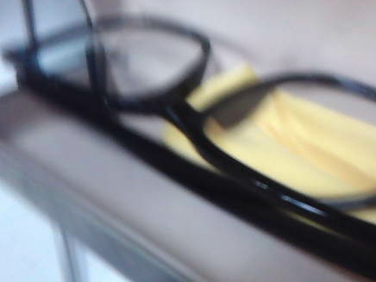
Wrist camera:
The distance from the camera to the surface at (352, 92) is 12 centimetres.
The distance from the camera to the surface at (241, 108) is 13 centimetres.
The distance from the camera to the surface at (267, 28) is 14 centimetres.
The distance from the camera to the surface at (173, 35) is 16 centimetres.
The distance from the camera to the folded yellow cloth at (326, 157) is 11 centimetres.
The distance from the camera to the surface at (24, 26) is 22 centimetres.
